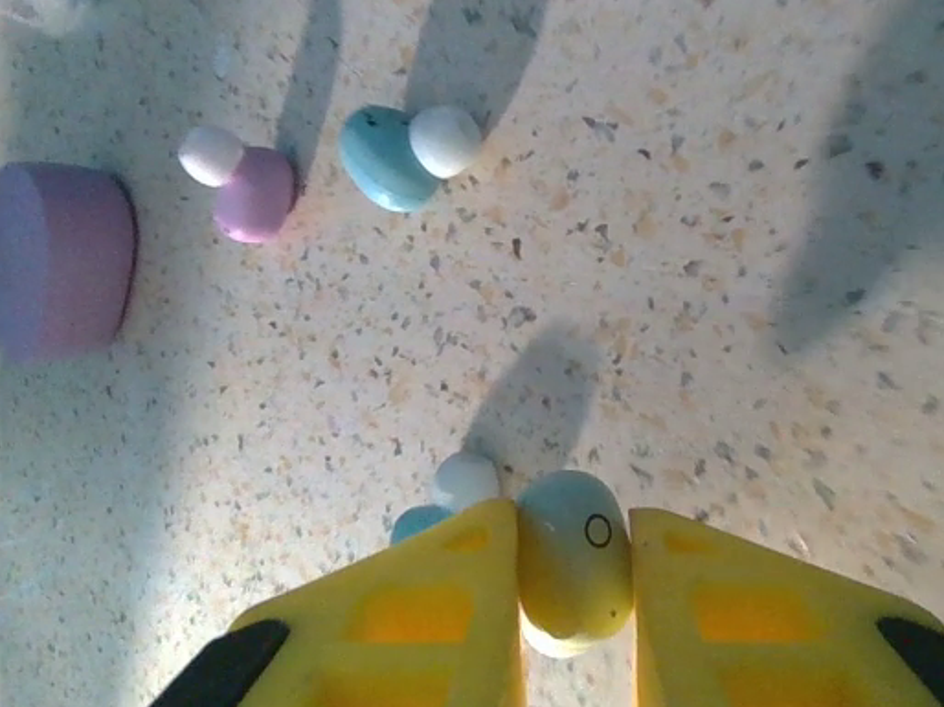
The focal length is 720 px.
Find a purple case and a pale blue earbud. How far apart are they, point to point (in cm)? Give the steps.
Purple case: pixel (54, 265), depth ≈ 18.5 cm
Pale blue earbud: pixel (572, 572), depth ≈ 8.4 cm
Gap in the image plane ≈ 13.9 cm
Depth gap = 18.5 - 8.4 = 10.1 cm
Total distance = √(gap in the image plane² + depth gap²) = √(13.9² + 10.1²) = 17.2 cm
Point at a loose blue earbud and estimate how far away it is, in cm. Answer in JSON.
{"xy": [399, 155], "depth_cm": 12.3}
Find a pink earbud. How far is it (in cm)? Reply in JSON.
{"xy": [256, 190], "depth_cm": 15.1}
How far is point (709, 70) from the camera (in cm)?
10.3
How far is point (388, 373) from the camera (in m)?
0.148
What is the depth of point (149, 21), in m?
0.191
